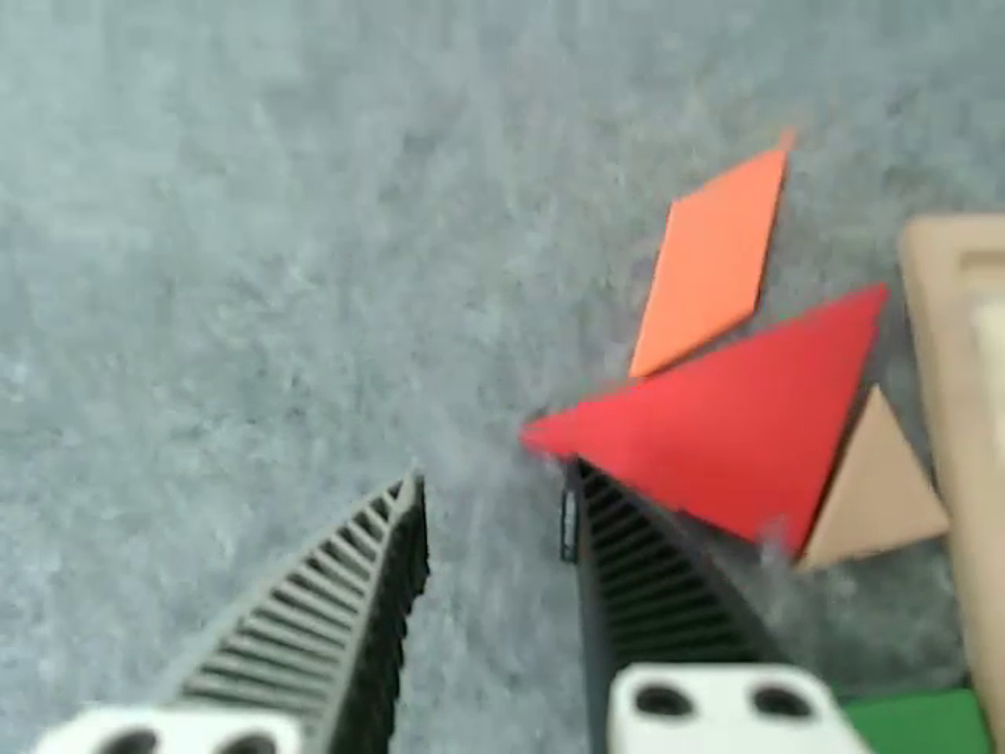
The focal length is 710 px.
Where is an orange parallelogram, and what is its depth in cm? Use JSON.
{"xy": [710, 266], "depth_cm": 17.4}
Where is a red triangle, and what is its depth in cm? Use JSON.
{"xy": [724, 439], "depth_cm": 16.2}
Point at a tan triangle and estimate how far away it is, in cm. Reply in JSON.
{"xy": [881, 506], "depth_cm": 15.1}
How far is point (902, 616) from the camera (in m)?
0.149
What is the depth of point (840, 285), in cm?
17.0
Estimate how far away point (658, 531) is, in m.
0.107
